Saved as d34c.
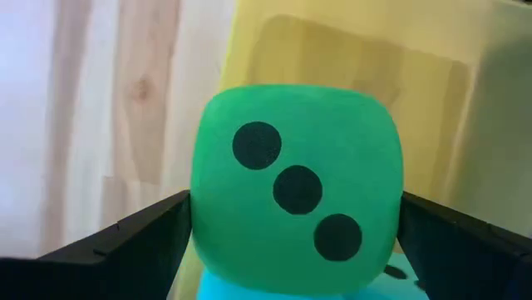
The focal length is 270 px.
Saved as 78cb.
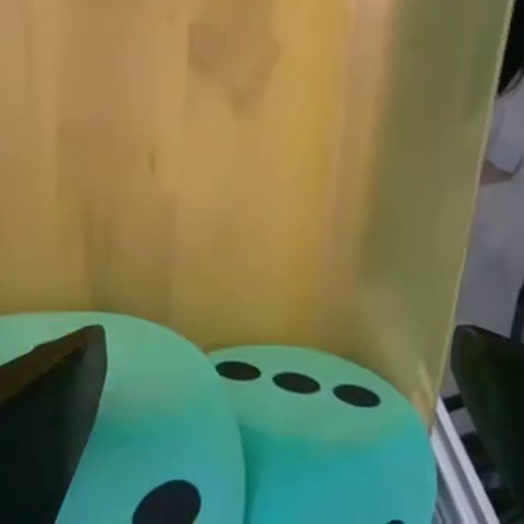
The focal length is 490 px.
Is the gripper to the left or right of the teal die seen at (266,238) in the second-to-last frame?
right
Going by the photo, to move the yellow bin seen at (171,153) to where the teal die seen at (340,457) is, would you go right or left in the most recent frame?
right
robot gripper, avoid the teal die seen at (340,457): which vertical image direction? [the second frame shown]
up
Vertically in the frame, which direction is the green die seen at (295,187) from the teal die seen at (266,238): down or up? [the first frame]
up
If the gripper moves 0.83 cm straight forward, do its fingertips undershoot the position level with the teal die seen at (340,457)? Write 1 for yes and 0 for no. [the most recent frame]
1
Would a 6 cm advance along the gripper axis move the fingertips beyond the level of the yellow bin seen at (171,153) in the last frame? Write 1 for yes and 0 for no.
0
